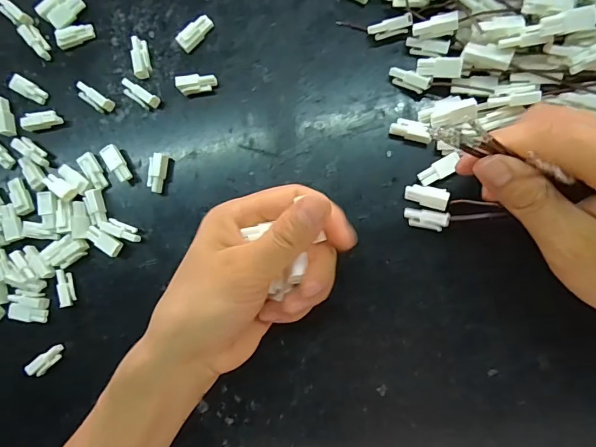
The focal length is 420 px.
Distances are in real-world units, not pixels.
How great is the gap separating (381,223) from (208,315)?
0.411 ft

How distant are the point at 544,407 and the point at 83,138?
0.338 meters

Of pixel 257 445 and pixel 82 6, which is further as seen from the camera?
pixel 82 6

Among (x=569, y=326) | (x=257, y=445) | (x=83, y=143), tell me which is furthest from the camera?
(x=83, y=143)

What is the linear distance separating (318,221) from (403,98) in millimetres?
118

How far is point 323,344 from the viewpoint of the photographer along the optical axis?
26.2 centimetres

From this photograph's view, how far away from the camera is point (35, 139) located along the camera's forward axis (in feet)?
0.965

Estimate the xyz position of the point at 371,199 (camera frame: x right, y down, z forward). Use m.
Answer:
(0.046, -0.014, 0.268)

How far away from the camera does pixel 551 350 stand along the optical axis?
24.3cm

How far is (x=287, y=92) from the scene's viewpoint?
0.279 m

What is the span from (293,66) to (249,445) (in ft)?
0.807

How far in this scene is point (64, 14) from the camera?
293mm

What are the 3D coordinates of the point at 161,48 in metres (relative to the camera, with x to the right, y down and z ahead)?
(-0.092, -0.117, 0.292)

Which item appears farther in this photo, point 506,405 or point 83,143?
point 83,143

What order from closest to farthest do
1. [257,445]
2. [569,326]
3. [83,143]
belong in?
[569,326] < [257,445] < [83,143]

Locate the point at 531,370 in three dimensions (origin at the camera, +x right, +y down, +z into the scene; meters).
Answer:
(0.137, 0.086, 0.246)

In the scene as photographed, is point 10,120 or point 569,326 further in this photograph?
point 10,120

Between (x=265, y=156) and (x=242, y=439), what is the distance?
183 millimetres

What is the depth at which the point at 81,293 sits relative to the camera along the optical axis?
28.6 centimetres

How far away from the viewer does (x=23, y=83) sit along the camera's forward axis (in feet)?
0.967

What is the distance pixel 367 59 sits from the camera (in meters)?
0.275

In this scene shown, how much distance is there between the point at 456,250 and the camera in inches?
9.99

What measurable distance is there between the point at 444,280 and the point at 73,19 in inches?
11.79
